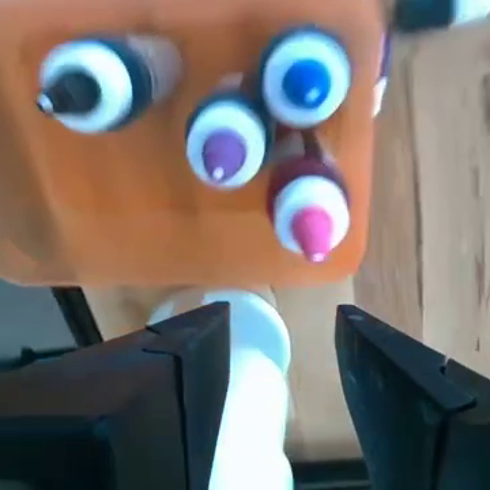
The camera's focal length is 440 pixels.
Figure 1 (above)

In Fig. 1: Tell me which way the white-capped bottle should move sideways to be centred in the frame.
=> right
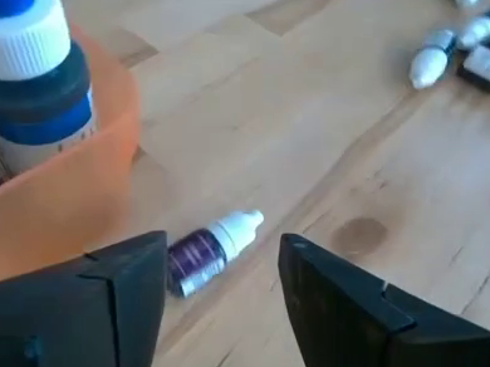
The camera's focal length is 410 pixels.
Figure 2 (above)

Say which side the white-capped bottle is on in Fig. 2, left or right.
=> right
